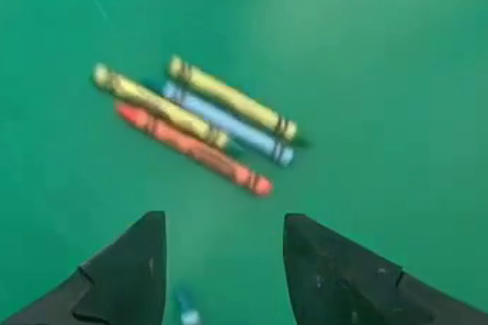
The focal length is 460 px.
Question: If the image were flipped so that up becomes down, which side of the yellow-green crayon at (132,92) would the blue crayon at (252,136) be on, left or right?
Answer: right

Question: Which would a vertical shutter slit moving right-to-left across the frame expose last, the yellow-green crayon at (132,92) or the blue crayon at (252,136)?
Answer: the yellow-green crayon

